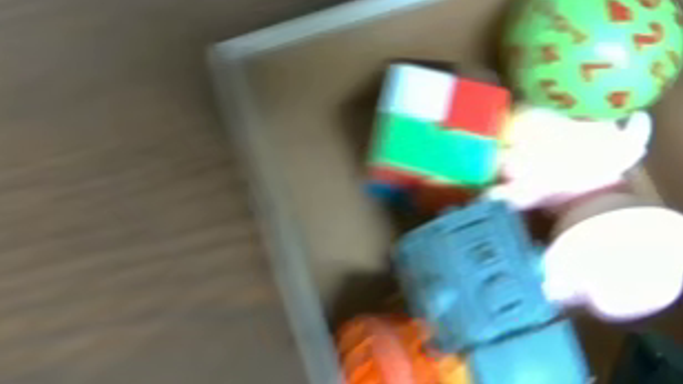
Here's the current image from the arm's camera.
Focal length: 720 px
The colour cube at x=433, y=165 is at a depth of 30.7 cm.
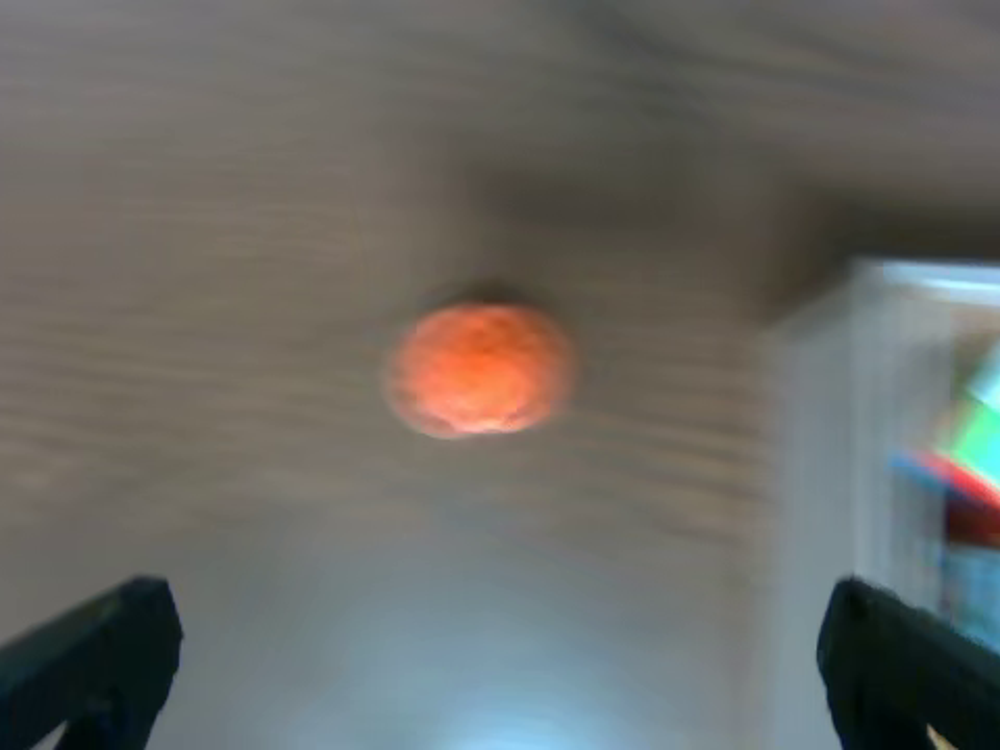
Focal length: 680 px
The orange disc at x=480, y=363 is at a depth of 27.0 cm.
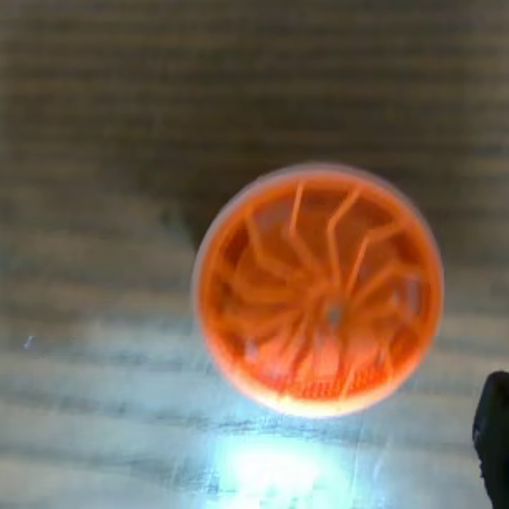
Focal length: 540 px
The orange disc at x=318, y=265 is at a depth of 10.7 cm.
